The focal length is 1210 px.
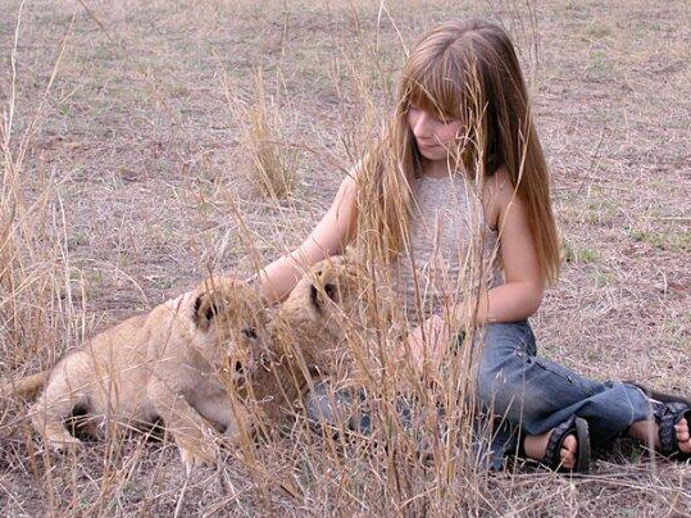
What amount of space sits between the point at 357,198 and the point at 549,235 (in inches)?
36.4

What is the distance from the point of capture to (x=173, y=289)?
4615mm

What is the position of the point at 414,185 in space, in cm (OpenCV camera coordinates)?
(20, -21, 346)

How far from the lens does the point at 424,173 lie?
3.52 m

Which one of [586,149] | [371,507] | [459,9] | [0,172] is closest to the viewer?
[371,507]

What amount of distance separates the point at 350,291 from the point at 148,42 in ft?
22.8

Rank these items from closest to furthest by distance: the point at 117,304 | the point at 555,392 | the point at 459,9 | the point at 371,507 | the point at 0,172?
the point at 371,507
the point at 555,392
the point at 117,304
the point at 0,172
the point at 459,9

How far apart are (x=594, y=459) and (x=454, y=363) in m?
0.89

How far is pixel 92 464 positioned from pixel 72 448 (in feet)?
1.05

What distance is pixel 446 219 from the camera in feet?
11.3

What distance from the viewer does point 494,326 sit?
337 cm

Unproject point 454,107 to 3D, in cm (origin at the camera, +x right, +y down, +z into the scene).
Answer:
(28, -39, 312)

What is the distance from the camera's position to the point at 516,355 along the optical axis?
323cm

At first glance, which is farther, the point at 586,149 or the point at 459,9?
the point at 459,9

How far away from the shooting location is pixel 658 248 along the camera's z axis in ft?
17.4

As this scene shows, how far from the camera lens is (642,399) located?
325cm

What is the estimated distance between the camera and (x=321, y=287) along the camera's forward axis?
2.64 metres

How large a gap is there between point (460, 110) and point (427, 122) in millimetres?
124

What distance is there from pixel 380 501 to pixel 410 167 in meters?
1.12

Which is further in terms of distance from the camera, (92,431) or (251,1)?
(251,1)

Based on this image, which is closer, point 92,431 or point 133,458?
point 133,458

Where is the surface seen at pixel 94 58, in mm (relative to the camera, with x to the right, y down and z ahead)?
(-1873, -1496, 9033)

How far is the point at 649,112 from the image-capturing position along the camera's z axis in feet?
26.1
